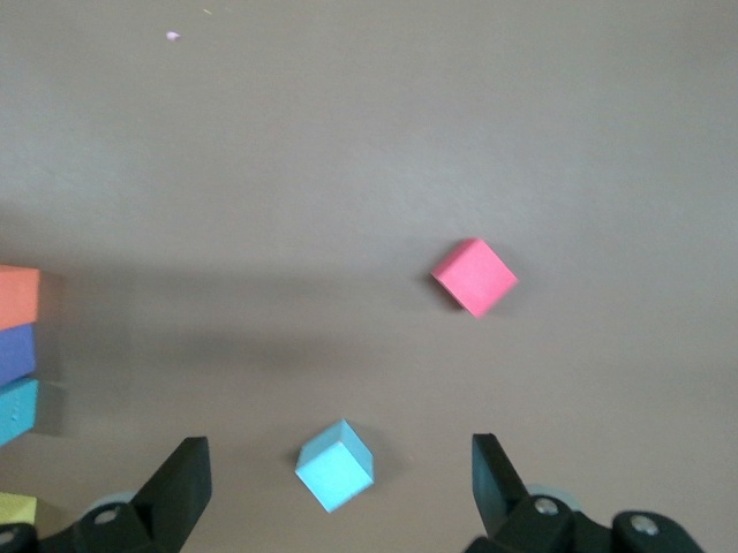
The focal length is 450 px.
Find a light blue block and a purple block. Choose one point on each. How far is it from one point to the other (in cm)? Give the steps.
Light blue block: pixel (334, 463), depth ≈ 47.8 cm
Purple block: pixel (16, 340), depth ≈ 49.0 cm
Gap across the image ≈ 37.7 cm
Depth gap = 49.0 − 47.8 = 1.2 cm
Distance = √(gap across the image² + depth gap²) = √(37.7² + 1.2²) = 37.7 cm
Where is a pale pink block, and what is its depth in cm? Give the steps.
Position in the image: (473, 273)
Opposite edges: (452, 252), (498, 298)
Apparent span = √((498 − 452)² + (298 − 252)²) = 65 px
Real span ≈ 6.9 cm
Distance from the camera = focal length × real span ÷ apparent span = 450 × 6.9 ÷ 65 = 47.8 cm
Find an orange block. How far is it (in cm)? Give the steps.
Position in the image: (19, 281)
Opposite edges: (20, 267), (20, 324)
Apparent span = 324 − 267 = 57 px
Real span ≈ 6.3 cm
Distance from the camera = focal length × real span ÷ apparent span = 450 × 6.3 ÷ 57 = 49.7 cm
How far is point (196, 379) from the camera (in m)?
0.523
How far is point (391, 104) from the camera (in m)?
0.497
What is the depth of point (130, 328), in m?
0.516
